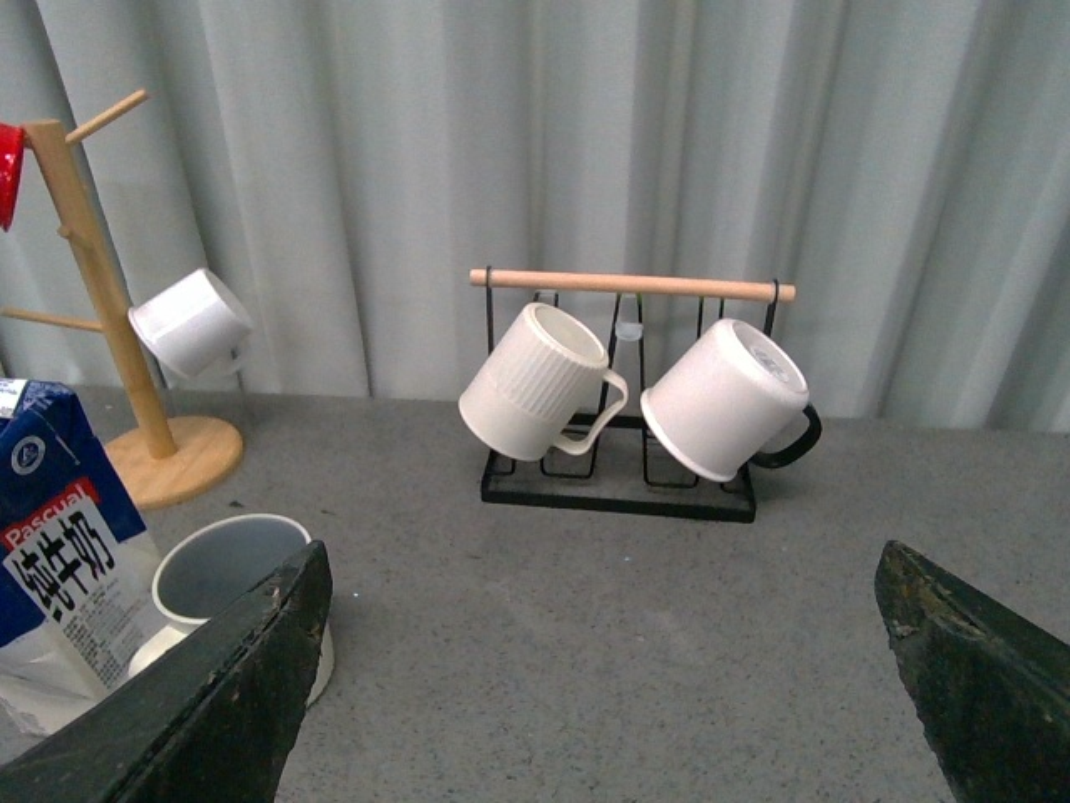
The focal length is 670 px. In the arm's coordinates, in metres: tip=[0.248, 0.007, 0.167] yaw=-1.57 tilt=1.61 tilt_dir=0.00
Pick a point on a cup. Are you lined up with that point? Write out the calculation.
Cup: at (547, 363)
Where the gripper would land if it went straight down: below the picture
Error right in the picture: about -0.005 m
Error up in the picture: about 0.351 m
Picture right, in the arm's axes = (cos(yaw), sin(yaw)) = (cos(-1.57), sin(-1.57)) = (0.001, -1.000)
Picture up, in the arm's axes = (-sin(yaw), cos(yaw)) = (1.000, 0.001)
Move = error right * picture right + error up * picture up = -0.005 * (0.001, -1.000) + 0.351 * (1.000, 0.001) = (0.351, 0.005) m
New position = tip + move = (0.248, 0.007) + (0.351, 0.005) = (0.599, 0.012) m
Distance to move = sqrt(0.351^2 + 0.005^2) = 0.351 m
Lined up (within 0.02 m)? 0.351 >= 0.02, so no
